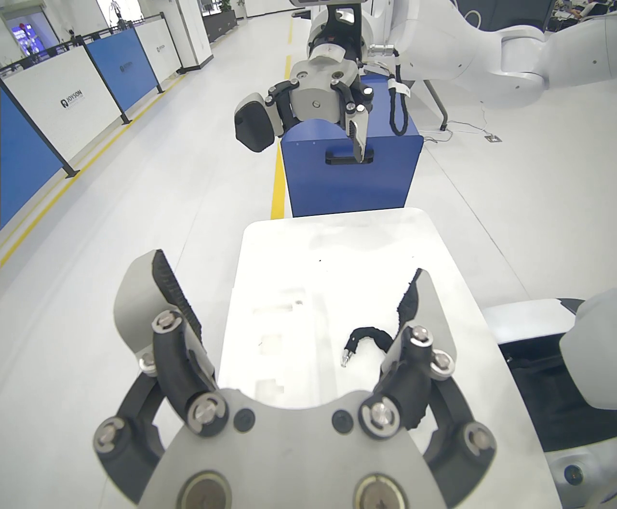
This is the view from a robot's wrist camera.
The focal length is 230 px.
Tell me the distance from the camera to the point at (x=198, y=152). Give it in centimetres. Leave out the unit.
249
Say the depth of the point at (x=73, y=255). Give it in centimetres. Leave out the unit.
171
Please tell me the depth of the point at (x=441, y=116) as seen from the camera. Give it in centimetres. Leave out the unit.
244
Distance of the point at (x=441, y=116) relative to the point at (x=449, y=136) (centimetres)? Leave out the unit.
48
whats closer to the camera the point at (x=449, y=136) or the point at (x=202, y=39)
point at (x=449, y=136)
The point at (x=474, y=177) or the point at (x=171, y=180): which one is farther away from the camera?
point at (x=171, y=180)
